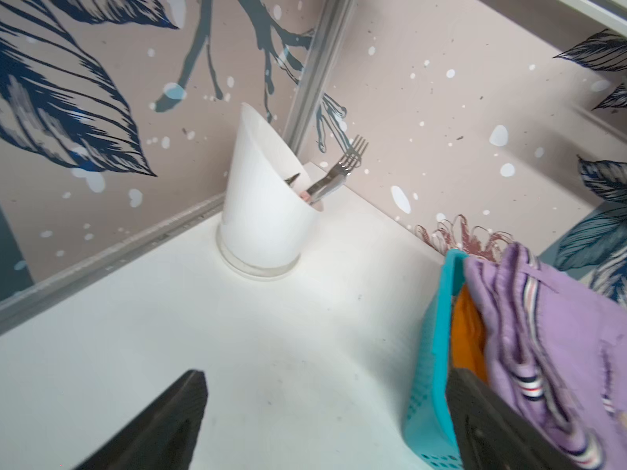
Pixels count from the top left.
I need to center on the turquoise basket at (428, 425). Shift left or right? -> right
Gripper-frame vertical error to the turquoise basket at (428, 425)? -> down by 15.9 centimetres
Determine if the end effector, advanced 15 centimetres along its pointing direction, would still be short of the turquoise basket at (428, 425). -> nope
